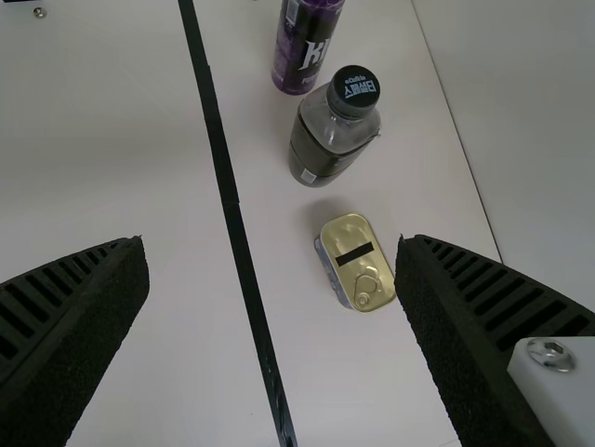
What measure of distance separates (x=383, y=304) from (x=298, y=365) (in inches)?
4.41

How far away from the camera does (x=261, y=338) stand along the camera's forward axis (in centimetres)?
38.9

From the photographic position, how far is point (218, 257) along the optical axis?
0.400 metres

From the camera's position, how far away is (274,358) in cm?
38.6

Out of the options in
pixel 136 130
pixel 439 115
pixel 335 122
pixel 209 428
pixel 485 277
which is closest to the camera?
pixel 485 277

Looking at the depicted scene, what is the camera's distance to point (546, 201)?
1.255ft

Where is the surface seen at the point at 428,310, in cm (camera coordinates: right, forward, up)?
(3.1, 8.7, -2.1)

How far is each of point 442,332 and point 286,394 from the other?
1.123ft

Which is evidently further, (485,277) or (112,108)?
(112,108)

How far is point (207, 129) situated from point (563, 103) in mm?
370

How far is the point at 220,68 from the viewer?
0.450 metres

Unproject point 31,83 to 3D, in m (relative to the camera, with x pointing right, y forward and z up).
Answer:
(-0.302, 0.408, 0.158)

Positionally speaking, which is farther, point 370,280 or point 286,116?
point 286,116

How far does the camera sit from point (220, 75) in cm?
44.8

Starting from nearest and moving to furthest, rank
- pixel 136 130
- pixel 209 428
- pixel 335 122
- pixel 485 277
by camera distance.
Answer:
pixel 485 277
pixel 335 122
pixel 209 428
pixel 136 130

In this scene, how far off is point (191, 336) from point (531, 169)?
0.404 m

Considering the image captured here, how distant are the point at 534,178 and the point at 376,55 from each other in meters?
0.253

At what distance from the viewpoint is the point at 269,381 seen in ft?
1.248

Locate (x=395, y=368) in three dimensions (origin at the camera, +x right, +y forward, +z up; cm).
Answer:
(10.8, 40.5, -16.1)

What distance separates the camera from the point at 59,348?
67mm

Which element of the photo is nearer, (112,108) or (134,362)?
(134,362)

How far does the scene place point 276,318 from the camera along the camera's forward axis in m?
0.396

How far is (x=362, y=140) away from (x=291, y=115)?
0.156 m
